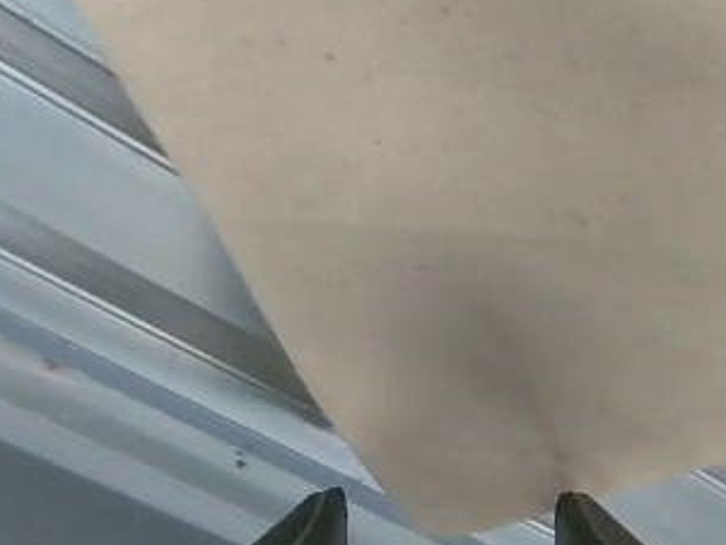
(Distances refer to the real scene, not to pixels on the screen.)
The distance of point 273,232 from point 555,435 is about 0.057 meters.
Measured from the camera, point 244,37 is 0.122 meters away.
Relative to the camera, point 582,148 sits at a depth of 0.124 meters.
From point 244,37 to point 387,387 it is 0.059 meters.
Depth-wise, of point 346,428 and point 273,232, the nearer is point 273,232.
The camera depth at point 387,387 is 0.153 meters.
